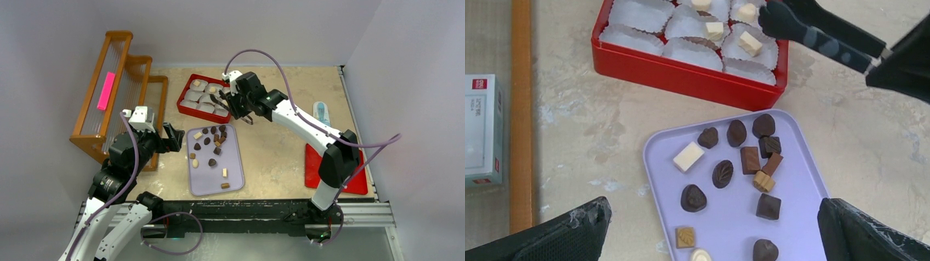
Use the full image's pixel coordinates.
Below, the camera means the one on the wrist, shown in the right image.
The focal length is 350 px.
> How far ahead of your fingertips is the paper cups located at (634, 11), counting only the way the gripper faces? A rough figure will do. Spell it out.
thirty-eight centimetres
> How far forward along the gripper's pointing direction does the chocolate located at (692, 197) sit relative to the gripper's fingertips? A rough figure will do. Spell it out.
fifteen centimetres
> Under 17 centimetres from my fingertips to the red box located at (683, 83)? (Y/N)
N
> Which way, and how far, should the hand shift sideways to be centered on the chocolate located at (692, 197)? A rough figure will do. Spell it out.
left five centimetres
